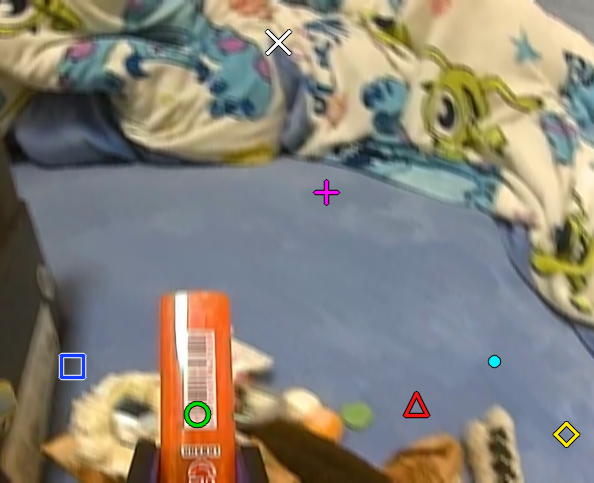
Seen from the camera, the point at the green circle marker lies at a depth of 111mm.
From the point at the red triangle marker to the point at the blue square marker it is 265mm.
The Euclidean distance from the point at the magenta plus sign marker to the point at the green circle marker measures 494mm.
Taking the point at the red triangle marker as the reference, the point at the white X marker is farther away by 333mm.
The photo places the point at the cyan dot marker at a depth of 345mm.
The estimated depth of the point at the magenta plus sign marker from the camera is 589mm.
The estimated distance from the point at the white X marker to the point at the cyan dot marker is 518mm.
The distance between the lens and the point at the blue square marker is 317mm.
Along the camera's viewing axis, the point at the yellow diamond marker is 281mm out.
